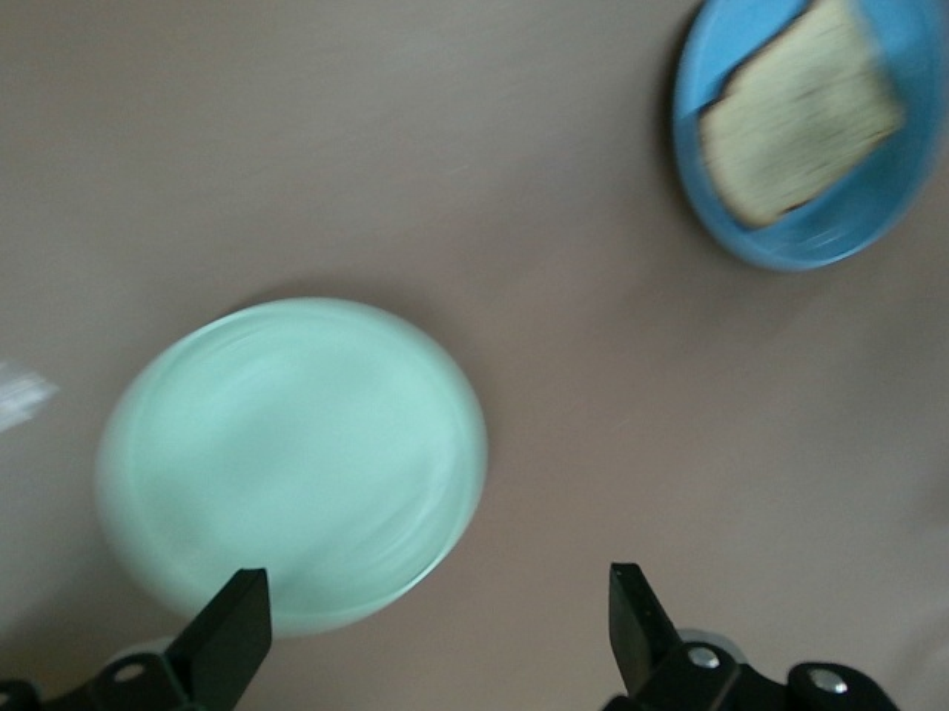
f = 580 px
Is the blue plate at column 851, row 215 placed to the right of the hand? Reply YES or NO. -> YES
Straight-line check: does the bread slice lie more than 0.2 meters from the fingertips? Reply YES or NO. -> YES
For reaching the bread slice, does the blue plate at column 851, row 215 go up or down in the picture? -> Up
